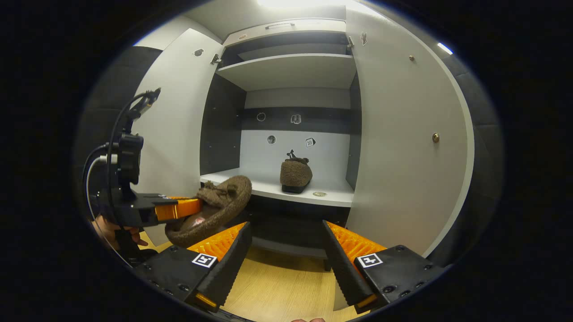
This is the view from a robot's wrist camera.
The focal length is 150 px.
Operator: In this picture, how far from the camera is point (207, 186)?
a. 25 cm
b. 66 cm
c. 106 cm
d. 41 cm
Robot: a.
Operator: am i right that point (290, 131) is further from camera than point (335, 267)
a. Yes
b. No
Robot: a.
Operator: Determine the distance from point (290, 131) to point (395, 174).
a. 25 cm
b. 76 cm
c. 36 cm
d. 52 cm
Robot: d.
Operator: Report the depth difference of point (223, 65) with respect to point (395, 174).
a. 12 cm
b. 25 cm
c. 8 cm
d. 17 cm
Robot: b.
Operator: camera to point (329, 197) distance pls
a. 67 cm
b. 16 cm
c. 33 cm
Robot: c.
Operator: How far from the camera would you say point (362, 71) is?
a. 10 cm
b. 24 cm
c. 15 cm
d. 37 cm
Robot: b.
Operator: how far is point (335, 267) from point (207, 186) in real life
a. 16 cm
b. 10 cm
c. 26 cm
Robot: c.
